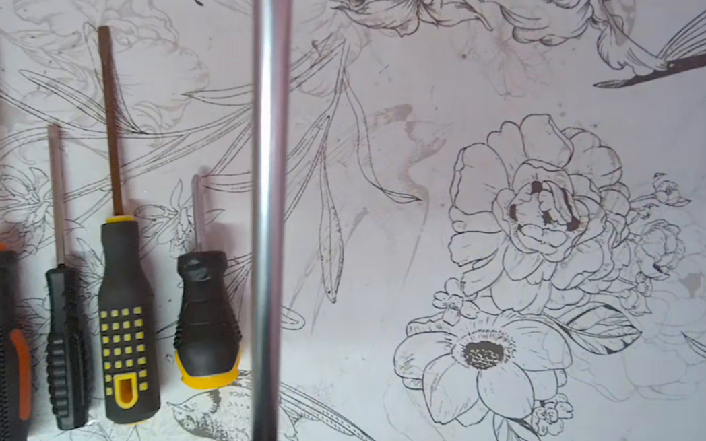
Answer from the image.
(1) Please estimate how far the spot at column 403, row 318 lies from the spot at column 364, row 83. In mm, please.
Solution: Around 124 mm, point to point.
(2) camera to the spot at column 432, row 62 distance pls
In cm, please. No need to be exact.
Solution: 27 cm.
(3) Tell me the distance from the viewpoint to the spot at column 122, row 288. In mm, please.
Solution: Roughly 202 mm from the viewpoint.
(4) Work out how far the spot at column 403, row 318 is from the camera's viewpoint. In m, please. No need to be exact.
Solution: It's 0.26 m away.
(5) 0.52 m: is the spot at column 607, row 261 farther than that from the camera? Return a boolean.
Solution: false
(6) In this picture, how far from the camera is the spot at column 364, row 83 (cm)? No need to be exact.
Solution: 26 cm.
